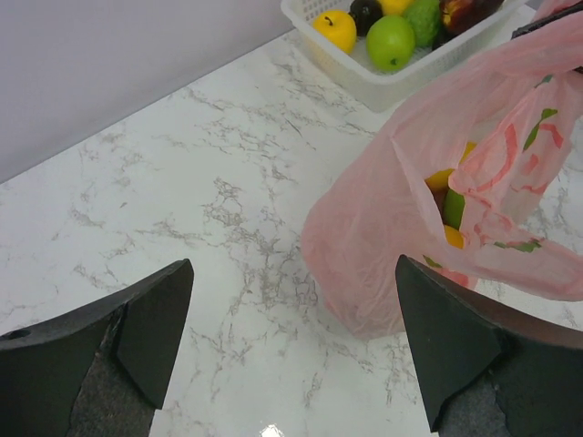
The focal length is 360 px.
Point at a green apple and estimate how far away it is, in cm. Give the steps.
Pixel: (392, 35)
Edges: (366, 43), (414, 43)
Size in the image = 414 - 366 = 48 px
Physical size: about 7.6 cm
Depth = focal length * physical size / size in the image = 360 * 7.6 / 48 = 57.0 cm
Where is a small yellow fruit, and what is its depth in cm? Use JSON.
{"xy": [334, 25], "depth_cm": 58.5}
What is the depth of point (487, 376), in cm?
7.8
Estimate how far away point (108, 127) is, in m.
0.63
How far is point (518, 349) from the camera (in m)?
0.07
